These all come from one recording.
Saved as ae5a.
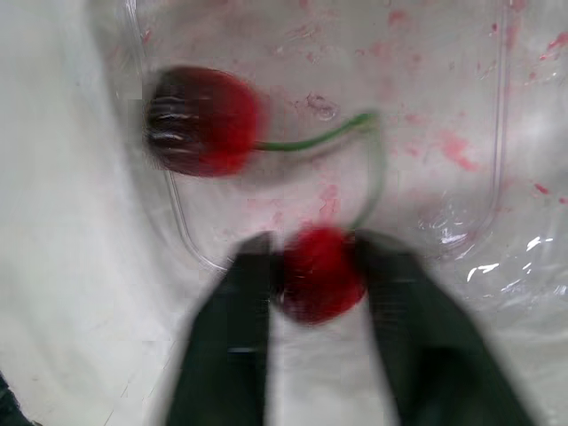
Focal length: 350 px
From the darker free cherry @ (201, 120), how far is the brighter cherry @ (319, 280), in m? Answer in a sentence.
The Euclidean distance from the darker free cherry @ (201, 120) to the brighter cherry @ (319, 280) measures 0.051 meters.
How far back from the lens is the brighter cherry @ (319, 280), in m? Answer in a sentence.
The z-distance from the camera to the brighter cherry @ (319, 280) is 0.092 meters.
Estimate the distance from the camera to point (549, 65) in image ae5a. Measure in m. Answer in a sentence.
The z-distance from the camera to point (549, 65) in image ae5a is 0.097 meters.
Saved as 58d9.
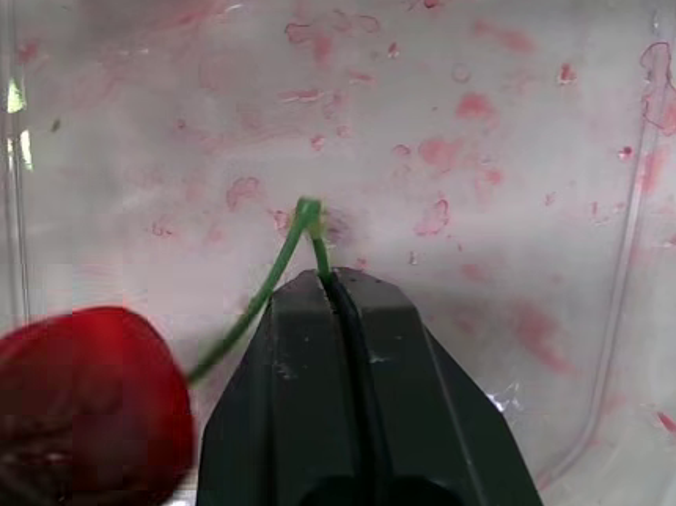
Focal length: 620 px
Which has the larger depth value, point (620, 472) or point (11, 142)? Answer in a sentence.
From the camera's viewpoint, the farther of point (620, 472) and point (11, 142) is point (620, 472).
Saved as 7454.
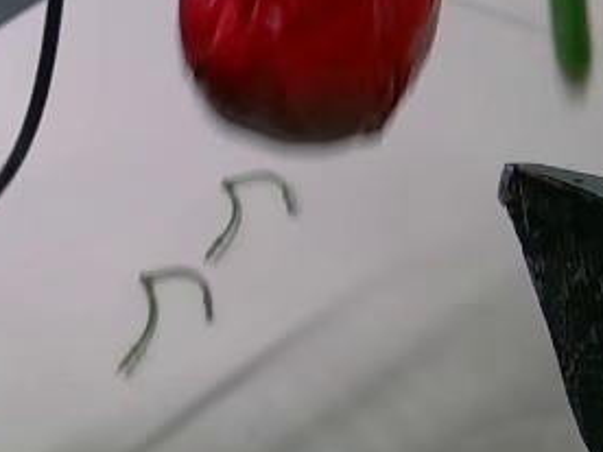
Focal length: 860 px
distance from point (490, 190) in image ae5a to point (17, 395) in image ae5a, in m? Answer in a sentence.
Point (490, 190) in image ae5a and point (17, 395) in image ae5a are 0.215 meters apart.
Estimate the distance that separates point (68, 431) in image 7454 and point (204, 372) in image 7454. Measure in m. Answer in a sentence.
Point (68, 431) in image 7454 and point (204, 372) in image 7454 sit about 0.057 meters from each other.
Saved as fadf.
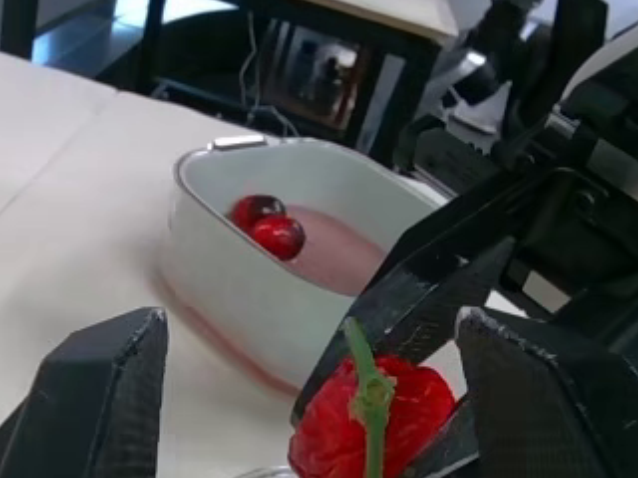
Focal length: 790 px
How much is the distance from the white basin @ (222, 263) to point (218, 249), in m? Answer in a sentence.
From the white basin @ (222, 263) to point (218, 249) it is 0.007 meters.
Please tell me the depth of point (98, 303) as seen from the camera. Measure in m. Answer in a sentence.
From where the picture was taken, point (98, 303) is about 0.417 meters away.
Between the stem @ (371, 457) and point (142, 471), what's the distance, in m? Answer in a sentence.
In the real scene, the stem @ (371, 457) and point (142, 471) are separated by 0.039 meters, point to point.
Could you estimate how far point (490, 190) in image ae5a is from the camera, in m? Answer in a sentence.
The distance between the camera and point (490, 190) in image ae5a comes out to 0.109 meters.
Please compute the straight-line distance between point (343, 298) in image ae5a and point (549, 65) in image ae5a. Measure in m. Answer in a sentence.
A straight line from point (343, 298) in image ae5a to point (549, 65) in image ae5a would be 0.088 meters long.
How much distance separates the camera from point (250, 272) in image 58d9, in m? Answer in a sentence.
From the lens, point (250, 272) in image 58d9 is about 0.107 meters away.
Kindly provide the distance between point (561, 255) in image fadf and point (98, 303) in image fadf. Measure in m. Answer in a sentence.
The 3D distance between point (561, 255) in image fadf and point (98, 303) in image fadf comes to 0.312 meters.
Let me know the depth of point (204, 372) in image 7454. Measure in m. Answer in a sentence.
By my estimate, point (204, 372) in image 7454 is 0.327 meters from the camera.
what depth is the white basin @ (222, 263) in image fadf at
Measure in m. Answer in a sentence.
The camera is separated from the white basin @ (222, 263) in image fadf by 0.388 meters.
